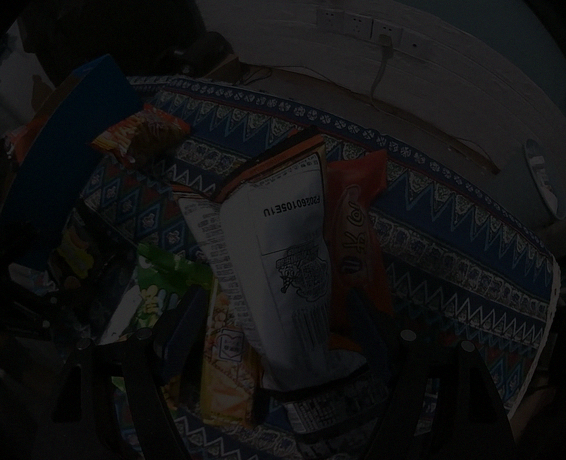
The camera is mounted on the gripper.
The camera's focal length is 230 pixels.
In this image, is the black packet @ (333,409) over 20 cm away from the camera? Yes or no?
No.

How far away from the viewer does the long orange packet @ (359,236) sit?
Roughly 14.0 cm.

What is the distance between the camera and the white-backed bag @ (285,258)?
Roughly 9.1 cm.

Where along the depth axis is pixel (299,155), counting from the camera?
Roughly 9.4 cm.

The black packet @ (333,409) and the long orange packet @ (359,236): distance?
Roughly 12.4 cm.

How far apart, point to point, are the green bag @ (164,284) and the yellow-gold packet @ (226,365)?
Roughly 7.2 cm.

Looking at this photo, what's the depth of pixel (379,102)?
Roughly 65.1 cm.

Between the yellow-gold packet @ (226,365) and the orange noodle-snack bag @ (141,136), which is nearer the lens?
The yellow-gold packet.

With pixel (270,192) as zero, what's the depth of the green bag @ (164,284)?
Roughly 4.8 cm.

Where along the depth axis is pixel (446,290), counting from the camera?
Roughly 15.8 cm.

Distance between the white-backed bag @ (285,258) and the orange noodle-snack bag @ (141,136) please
Roughly 19.2 cm.

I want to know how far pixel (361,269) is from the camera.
Roughly 14.1 cm.

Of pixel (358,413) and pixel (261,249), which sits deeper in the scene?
Pixel (358,413).

